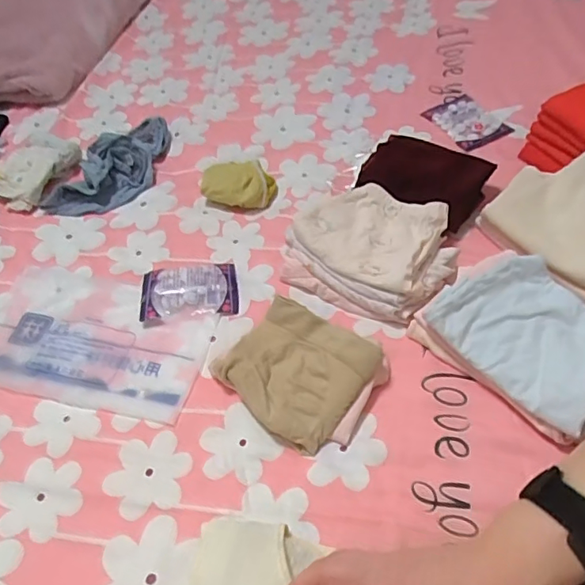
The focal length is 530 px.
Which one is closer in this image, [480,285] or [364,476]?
[364,476]

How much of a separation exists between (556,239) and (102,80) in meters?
0.74

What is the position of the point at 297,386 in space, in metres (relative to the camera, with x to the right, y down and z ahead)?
(0.005, 0.091, 0.515)

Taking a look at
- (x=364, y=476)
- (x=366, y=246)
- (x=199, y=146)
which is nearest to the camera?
(x=364, y=476)

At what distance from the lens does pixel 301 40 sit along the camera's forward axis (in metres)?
0.92

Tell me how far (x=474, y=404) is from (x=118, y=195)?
0.53 metres

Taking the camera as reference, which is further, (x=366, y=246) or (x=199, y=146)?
(x=199, y=146)

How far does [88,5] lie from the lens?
917mm

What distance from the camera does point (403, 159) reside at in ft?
2.19

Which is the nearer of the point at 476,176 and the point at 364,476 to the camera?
the point at 364,476

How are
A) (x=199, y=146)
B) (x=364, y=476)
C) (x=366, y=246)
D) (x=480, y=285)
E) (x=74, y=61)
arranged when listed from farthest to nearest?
(x=74, y=61) → (x=199, y=146) → (x=366, y=246) → (x=480, y=285) → (x=364, y=476)

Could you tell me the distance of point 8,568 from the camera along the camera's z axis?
1.487 feet

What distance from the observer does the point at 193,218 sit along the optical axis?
27.71 inches

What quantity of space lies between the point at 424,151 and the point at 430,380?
30.7cm

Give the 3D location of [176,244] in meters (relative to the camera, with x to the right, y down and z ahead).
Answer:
(-0.147, -0.061, 0.679)

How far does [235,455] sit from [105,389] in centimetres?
15.9

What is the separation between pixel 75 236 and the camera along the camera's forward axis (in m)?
0.71

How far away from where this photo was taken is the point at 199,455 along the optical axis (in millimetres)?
505

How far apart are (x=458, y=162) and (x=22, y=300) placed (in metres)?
0.56

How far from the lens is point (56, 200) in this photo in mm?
725

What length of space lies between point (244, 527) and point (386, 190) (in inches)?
16.26

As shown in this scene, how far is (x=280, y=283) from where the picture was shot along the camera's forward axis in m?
0.63

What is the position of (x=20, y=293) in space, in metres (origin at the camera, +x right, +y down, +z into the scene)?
(-0.329, 0.001, 0.646)
